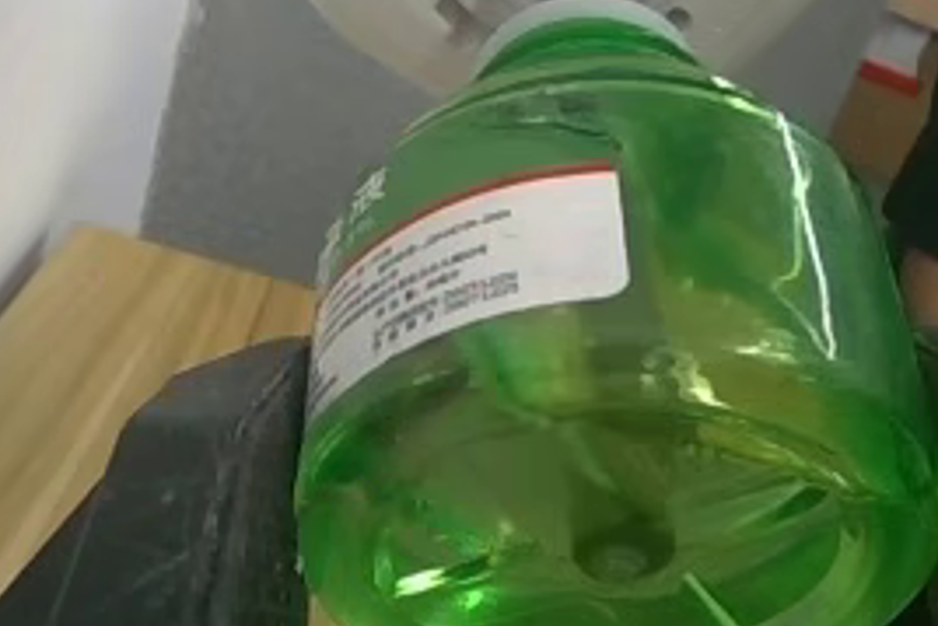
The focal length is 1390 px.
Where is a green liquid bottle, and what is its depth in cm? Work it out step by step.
Position in the image: (617, 449)
Edge pixels: (316, 351), (911, 351)
Size in the image = 911 - 316 = 595 px
True size ≈ 3.7 cm
Depth = focal length · true size / size in the image = 1390 · 3.7 / 595 = 8.6 cm
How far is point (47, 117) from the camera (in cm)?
53.8
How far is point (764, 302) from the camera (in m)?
0.08
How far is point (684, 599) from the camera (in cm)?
9.2
